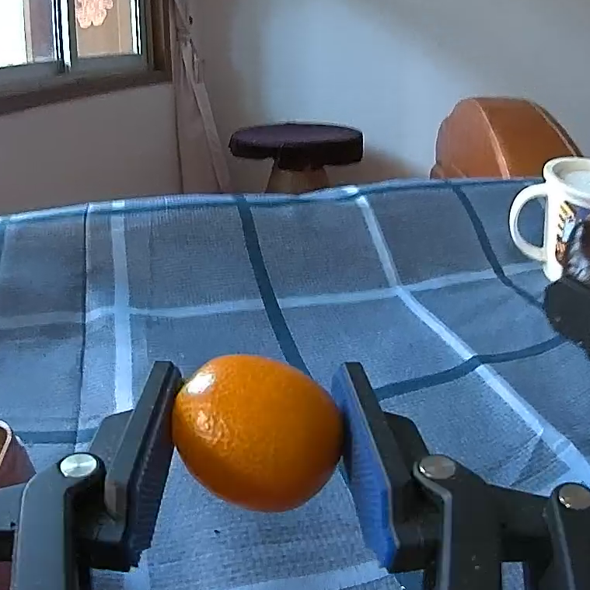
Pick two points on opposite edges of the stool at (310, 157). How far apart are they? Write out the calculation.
Actual size ~ 55.1 cm
Opposite edges: (237, 157), (361, 157)
Size in the image = 361 - 237 = 124 px
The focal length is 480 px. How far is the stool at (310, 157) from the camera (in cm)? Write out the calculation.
Depth = focal length * actual size / size in the image = 480 * 55.1 / 124 = 213.3 cm
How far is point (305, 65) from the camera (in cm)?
238.4
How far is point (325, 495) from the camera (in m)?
0.189
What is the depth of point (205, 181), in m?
2.488
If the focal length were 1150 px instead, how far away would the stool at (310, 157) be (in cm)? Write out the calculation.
Depth = focal length * actual size / size in the image = 1150 * 55.1 / 124 = 511.0 cm
